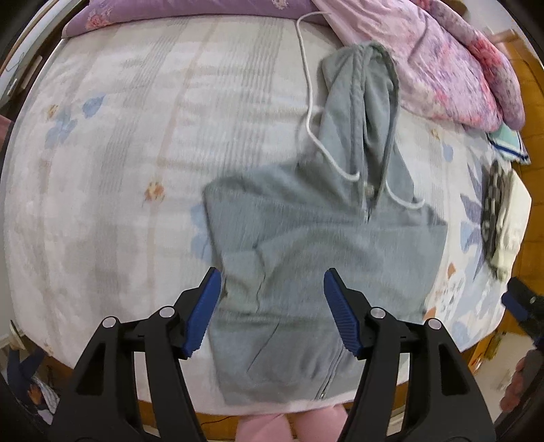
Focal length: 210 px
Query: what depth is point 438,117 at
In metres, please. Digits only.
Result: 0.366
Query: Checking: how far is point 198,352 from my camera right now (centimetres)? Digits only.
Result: 27.4
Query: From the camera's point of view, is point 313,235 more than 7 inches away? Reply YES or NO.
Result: YES
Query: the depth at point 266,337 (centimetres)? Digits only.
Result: 28.7
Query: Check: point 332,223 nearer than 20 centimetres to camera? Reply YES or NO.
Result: NO
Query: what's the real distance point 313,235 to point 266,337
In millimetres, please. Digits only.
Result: 177
